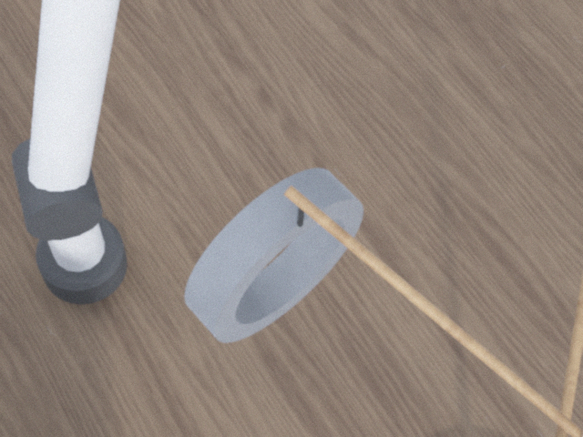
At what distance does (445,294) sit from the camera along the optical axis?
0.794 m

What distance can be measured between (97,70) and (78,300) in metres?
0.268

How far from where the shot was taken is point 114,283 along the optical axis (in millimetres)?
771

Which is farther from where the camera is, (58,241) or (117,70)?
(117,70)

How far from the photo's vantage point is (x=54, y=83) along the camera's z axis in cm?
55.6

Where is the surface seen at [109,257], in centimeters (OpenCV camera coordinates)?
(-14.2, 3.0, 76.0)

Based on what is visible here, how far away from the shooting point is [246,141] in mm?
856

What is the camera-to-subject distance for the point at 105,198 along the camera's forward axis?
82.4 centimetres

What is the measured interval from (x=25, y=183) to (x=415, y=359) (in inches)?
12.91

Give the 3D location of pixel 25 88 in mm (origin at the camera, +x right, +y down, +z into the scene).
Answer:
(-240, -117, 874)

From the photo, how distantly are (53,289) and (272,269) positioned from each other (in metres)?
0.280

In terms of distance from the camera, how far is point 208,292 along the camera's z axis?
476 mm

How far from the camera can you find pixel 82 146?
61.1cm

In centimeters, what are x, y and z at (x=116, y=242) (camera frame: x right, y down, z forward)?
(-13.8, 1.9, 76.6)

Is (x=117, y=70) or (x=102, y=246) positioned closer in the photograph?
(x=102, y=246)

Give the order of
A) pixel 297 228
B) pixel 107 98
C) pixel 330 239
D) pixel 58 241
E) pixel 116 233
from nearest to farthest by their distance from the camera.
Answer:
pixel 297 228 → pixel 330 239 → pixel 58 241 → pixel 116 233 → pixel 107 98

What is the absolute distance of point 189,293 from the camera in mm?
488

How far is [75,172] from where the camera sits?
2.077 feet

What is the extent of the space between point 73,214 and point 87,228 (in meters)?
0.026

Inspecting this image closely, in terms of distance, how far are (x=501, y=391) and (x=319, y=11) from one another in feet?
1.306

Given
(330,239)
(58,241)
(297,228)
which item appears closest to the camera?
(297,228)

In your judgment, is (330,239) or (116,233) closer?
(330,239)

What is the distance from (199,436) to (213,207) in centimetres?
19.7
